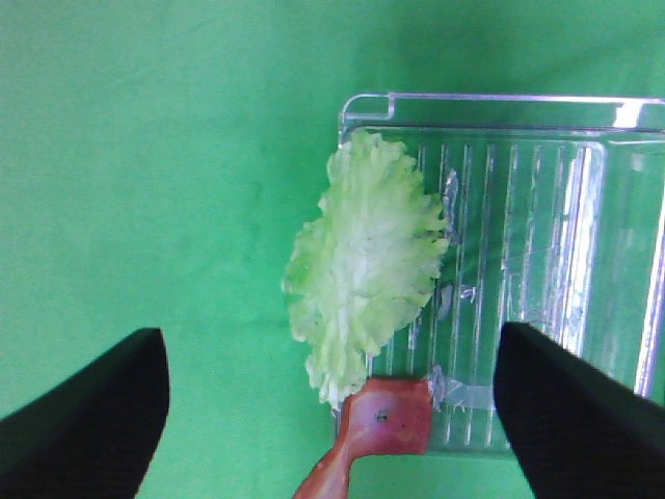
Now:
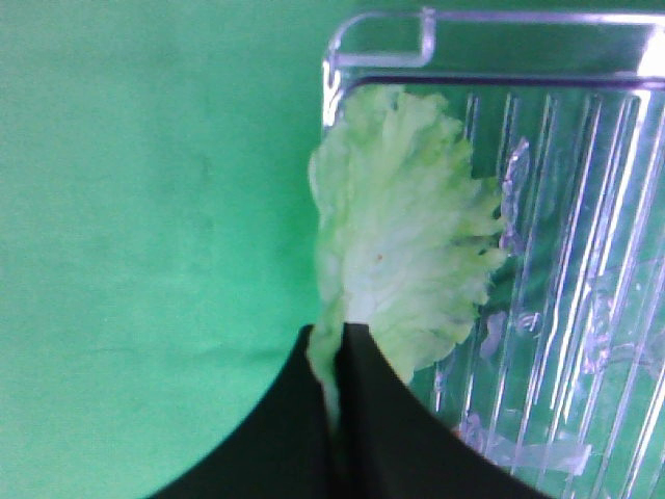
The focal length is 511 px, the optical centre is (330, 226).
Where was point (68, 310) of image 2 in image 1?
[155, 291]
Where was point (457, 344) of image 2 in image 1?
[422, 308]
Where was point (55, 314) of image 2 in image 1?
[146, 294]
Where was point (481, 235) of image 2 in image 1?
[432, 230]
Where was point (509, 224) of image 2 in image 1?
[449, 224]
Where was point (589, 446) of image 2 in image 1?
hidden
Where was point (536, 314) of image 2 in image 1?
[473, 288]
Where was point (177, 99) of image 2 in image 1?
[244, 147]
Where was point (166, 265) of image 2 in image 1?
[227, 256]
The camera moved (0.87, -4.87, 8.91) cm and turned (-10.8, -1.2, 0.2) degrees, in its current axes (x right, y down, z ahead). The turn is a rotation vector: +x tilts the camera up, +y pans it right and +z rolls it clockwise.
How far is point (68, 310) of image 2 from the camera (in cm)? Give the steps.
Same point in image 1: (155, 291)
Lens distortion: small
With the camera's turn undone = (155, 291) rotated by (10.8, 1.2, -0.2) degrees = (168, 195)
Shift in y = 195 - 310 = -115 px
Pixels from centre = 195 - 226 = -31 px
Depth = (focal length * move down - pixels from centre * move ahead) / shift = (511 * (-4.87) - (-31) * 8.91) / (-115) = (-2488.57 - (-276.21)) / (-115) = -2212.36 / (-115) = 19.2 cm
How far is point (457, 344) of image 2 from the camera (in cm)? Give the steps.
Same point in image 1: (422, 308)
Lens distortion: small
With the camera's turn undone = (422, 308) rotated by (10.8, 1.2, -0.2) degrees = (432, 211)
Shift in y = 211 - 344 = -133 px
Pixels from centre = 211 - 226 = -15 px
Depth = (focal length * move down - pixels from centre * move ahead) / shift = (511 * (-4.87) - (-15) * 8.91) / (-133) = (-2488.57 - (-133.65)) / (-133) = -2354.92 / (-133) = 17.7 cm
